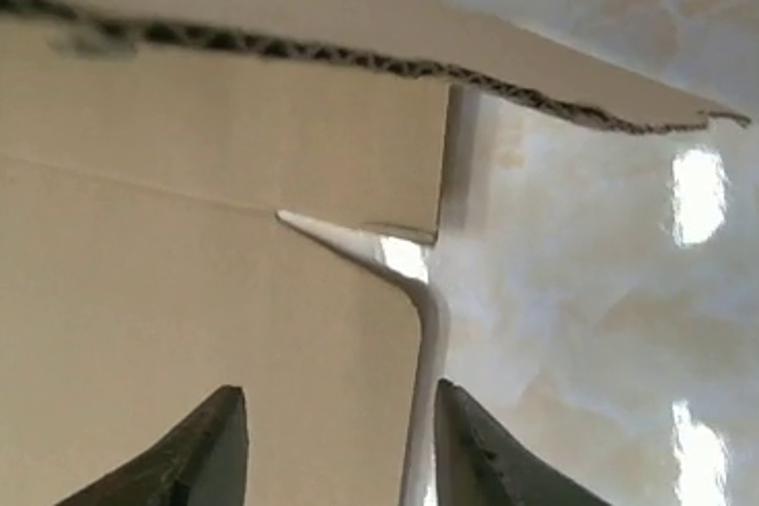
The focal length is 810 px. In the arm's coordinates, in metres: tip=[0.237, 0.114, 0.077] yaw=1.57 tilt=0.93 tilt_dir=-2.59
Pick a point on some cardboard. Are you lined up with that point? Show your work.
Cardboard: at (85, 256)
Spot straight below the gripper: (501, 345)
Gap right in the image ≈ -0.164 m
Gap up in the image ≈ 0.016 m
Image right, in the arm's axes = (cos(yaw), sin(yaw)) = (cos(1.57), sin(1.57)) = (0.001, 1.000)
Image up, in the arm's axes = (-sin(yaw), cos(yaw)) = (-1.000, 0.001)
Move = gap right × image right + gap up × image up = -0.164 × (0.001, 1.000) + 0.016 × (-1.000, 0.001) = (-0.016, -0.164) m
Target = tip + move = (0.237, 0.114) + (-0.016, -0.164) = (0.221, -0.050) m
Distance to move = √((-0.016)² + (-0.164)²) = 0.165 m
Lined up (within 0.02 m)? 0.165 ≥ 0.02, so no
